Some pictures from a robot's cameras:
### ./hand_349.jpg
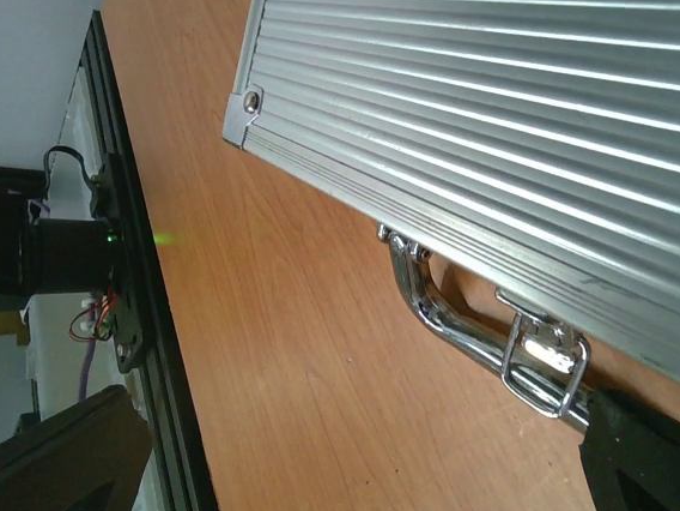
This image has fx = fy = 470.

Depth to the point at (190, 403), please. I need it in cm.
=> 32.3
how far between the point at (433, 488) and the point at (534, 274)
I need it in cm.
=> 11.7
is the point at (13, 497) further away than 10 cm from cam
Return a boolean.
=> False
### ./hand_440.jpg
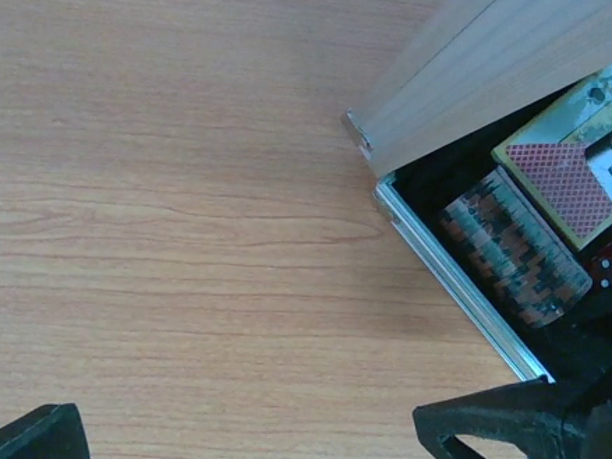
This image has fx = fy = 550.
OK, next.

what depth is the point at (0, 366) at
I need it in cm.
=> 26.3
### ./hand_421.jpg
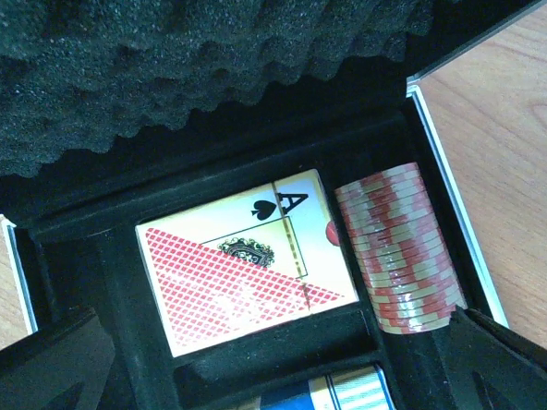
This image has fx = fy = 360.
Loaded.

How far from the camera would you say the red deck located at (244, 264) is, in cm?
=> 16.8
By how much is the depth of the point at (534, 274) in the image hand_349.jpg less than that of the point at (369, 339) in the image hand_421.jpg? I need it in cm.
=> 9.6
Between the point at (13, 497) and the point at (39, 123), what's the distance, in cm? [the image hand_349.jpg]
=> 71.0
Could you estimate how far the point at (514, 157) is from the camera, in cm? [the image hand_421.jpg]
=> 19.4
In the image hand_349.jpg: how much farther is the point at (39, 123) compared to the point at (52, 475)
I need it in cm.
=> 56.8
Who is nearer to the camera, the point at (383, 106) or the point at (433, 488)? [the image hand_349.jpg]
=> point at (383, 106)
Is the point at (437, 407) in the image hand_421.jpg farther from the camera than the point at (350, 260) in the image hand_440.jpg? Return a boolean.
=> False
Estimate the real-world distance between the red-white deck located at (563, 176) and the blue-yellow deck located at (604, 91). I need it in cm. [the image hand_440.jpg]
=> 5.1
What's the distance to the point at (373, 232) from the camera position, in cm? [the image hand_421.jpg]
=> 15.2
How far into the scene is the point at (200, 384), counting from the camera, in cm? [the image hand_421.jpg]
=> 17.4
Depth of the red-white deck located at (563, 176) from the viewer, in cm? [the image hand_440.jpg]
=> 25.9
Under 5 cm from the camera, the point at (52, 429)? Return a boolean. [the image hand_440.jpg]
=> False
